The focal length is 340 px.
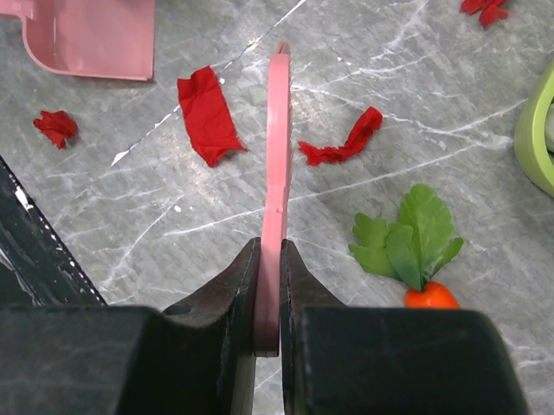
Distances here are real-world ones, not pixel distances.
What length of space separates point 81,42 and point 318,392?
0.45 meters

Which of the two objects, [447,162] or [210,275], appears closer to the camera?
[447,162]

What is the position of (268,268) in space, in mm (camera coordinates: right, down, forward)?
(-5, 22, 121)

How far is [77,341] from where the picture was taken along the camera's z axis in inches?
1.22

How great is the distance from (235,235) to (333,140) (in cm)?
14.0

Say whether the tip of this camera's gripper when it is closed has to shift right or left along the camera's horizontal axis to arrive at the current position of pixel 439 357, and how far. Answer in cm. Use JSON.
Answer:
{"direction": "right", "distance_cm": 1.9}

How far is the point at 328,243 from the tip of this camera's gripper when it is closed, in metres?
0.20

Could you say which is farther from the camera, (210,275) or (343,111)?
(210,275)

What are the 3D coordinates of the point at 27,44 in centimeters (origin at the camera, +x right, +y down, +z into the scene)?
(-25.7, -16.2, 33.9)

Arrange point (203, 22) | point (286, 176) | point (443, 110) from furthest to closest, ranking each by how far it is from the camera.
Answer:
point (203, 22) → point (443, 110) → point (286, 176)

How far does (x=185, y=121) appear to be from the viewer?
355 millimetres

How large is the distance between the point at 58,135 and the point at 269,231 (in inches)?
12.83

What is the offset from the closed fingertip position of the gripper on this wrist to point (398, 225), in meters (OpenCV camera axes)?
(0.103, -0.002, 0.140)

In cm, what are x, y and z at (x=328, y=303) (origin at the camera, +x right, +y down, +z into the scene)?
(1.0, 2.2, 7.8)

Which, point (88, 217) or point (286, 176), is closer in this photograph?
point (286, 176)

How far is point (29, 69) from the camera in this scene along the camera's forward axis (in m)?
0.38

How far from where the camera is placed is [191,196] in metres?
0.36

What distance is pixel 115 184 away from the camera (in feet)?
1.22

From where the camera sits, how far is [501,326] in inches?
12.95

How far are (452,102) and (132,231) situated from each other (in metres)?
0.36

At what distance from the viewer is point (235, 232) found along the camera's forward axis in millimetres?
358

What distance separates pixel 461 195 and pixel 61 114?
1.393 feet

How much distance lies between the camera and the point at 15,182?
15.25 inches

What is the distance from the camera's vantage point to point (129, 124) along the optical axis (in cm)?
36.7

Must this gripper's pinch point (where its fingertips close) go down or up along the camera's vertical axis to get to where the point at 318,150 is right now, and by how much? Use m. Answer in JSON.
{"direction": "up", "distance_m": 0.074}

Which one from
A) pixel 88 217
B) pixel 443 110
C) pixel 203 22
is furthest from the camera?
pixel 88 217

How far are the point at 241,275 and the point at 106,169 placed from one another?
33.6 centimetres
